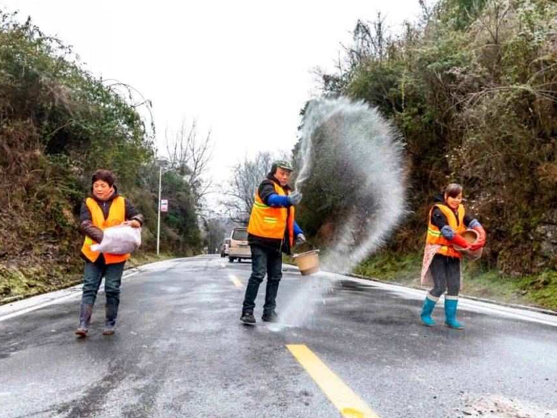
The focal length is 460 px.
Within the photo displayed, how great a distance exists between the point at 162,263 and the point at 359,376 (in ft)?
68.4

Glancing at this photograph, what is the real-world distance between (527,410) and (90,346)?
3704mm

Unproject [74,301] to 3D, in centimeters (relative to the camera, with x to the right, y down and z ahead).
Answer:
(-342, 156, 777)

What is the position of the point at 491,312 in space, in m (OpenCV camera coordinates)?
(3.27, 1.59, 7.10)

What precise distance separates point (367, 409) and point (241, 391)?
0.85m

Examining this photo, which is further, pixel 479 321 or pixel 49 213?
pixel 49 213

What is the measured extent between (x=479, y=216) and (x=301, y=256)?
24.4 ft

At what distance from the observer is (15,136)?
12288mm

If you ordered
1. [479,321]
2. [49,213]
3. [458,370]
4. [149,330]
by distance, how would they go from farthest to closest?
[49,213]
[479,321]
[149,330]
[458,370]

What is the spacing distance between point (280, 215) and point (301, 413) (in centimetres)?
293

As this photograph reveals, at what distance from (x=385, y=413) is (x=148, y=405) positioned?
57.1 inches

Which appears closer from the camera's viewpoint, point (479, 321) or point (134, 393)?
point (134, 393)

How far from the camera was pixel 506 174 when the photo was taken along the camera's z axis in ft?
34.7

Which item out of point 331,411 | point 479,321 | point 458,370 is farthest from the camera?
point 479,321

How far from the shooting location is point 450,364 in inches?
153

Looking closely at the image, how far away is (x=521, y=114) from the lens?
32.7 ft

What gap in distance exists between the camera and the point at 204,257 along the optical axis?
34.8 metres

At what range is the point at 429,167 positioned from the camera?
16.3 m

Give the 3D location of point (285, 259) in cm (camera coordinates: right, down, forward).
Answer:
(45, 324, 2983)

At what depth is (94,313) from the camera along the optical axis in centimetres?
639

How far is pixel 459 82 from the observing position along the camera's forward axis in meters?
12.6

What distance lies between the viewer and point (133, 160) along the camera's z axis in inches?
628

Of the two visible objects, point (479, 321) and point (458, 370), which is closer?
point (458, 370)
